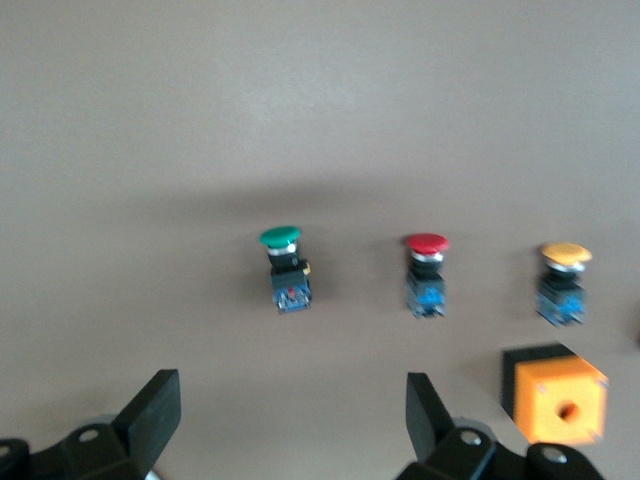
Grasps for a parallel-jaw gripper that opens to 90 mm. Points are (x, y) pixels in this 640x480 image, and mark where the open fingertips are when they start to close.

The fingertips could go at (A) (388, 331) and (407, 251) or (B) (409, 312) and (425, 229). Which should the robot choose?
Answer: B

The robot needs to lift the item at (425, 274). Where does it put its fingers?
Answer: [[397, 273], [447, 271]]

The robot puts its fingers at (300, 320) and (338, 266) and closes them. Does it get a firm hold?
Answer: No

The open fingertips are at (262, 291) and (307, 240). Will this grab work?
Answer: Yes

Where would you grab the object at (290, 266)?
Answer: [[261, 272], [318, 260]]

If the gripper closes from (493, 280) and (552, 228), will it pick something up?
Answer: No

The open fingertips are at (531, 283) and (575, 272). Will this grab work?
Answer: Yes

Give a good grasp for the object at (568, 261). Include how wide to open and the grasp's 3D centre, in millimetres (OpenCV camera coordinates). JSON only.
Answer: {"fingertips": [[524, 284], [583, 275]], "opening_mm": 66, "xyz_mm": [247, 41, 409]}

